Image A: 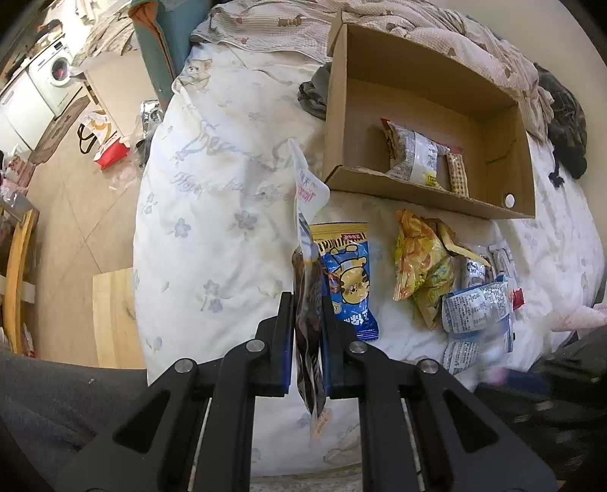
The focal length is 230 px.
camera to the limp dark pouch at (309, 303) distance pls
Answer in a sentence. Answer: The depth is 8.8 cm.
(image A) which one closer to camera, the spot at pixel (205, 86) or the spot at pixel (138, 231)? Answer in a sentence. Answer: The spot at pixel (138, 231) is nearer the lens.
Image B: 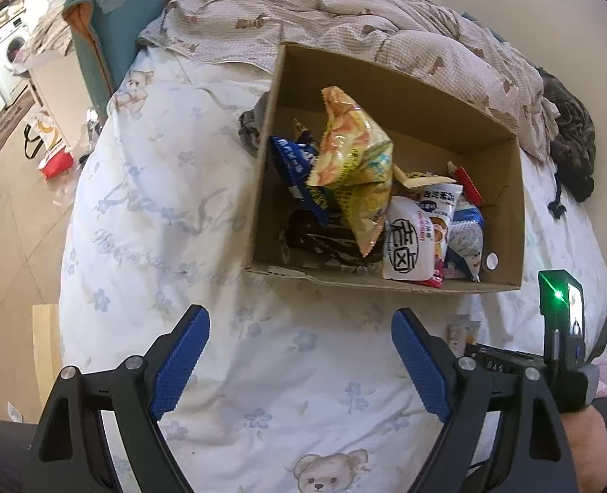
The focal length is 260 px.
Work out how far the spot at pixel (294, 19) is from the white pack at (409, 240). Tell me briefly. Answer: Around 55.3 cm.
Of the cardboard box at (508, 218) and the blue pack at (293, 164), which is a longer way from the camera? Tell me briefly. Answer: Farther: the cardboard box
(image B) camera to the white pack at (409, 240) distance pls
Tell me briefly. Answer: About 20.1 cm.
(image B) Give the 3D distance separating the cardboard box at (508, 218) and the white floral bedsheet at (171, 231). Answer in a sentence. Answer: They're about 37.3 cm apart.
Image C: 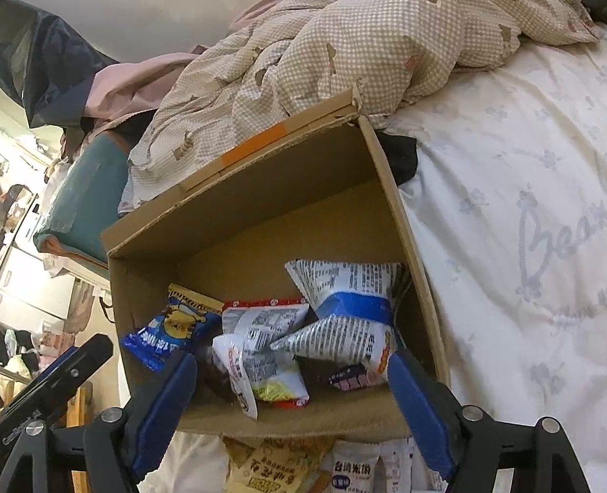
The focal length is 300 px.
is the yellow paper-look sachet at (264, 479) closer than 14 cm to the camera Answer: no
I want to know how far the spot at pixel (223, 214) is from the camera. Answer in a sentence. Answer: The depth is 26.5 cm.
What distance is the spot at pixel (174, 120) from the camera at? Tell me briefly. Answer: Somewhere near 62.4 cm.
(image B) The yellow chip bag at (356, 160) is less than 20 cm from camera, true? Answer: yes
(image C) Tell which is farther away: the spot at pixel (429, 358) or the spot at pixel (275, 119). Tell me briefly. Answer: Farther: the spot at pixel (275, 119)
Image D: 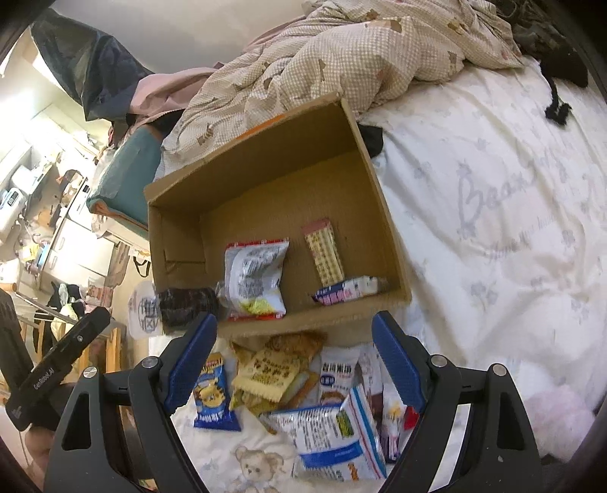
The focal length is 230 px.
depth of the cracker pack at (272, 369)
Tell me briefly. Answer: Estimated at 21.6 cm.
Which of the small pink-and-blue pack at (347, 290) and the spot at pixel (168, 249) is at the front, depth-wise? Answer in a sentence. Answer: The nearer one is the small pink-and-blue pack at (347, 290).
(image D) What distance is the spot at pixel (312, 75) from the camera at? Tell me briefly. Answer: Maybe 35.3 cm.
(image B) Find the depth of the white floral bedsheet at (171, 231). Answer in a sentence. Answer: I'd estimate 23.6 cm.
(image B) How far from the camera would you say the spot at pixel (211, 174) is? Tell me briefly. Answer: 28.2 cm or so.
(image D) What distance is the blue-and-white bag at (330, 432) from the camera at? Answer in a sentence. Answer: It's about 15.3 cm away.
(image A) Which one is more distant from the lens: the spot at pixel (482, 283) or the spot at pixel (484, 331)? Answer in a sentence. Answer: The spot at pixel (482, 283) is farther.
